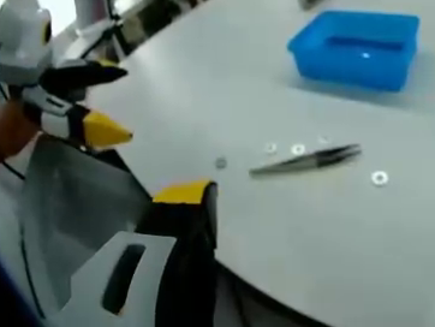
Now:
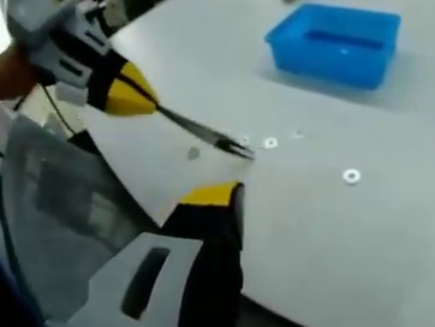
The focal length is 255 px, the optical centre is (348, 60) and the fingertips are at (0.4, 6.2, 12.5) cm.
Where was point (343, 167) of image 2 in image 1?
[370, 169]
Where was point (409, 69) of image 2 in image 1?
[429, 68]
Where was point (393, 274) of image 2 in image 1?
[421, 273]
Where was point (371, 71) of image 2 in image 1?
[394, 73]
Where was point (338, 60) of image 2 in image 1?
[360, 64]
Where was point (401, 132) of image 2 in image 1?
[426, 132]
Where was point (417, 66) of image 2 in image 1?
out of view
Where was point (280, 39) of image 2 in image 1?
[302, 46]
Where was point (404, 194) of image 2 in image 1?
[430, 193]
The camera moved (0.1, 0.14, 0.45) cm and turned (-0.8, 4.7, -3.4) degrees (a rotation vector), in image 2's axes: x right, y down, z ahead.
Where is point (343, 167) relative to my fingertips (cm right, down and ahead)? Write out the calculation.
In image 1: (370, 169)
Lens distortion: small
Corrected for the turn = (370, 169) rotated by (0.8, -4.7, 3.4) degrees = (343, 165)
Shift in y = 165 - 167 = -2 px, too small to triangulate
Estimated depth: about 23.8 cm
Right of the camera: about -0.5 cm
Down from the camera: about 10.6 cm
Offset = (right, down, depth) - fingertips = (-0.5, 10.6, 23.8) - (0.4, 6.2, 12.5) = (-0.9, 4.4, 11.3) cm
Between the fingers? no
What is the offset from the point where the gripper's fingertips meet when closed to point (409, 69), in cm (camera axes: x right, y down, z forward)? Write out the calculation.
In image 1: (429, 68)
Lens distortion: small
Corrected for the turn = (429, 68) rotated by (0.8, -4.7, 3.4) degrees = (406, 68)
Shift in x = 406 - 409 = -3 px, too small to triangulate
Estimated depth: about 36.1 cm
Right of the camera: about 8.8 cm
Down from the camera: about 1.2 cm
Offset = (right, down, depth) - fingertips = (8.8, 1.2, 36.1) - (0.4, 6.2, 12.5) = (8.4, -5.0, 23.6) cm
Between the fingers? no
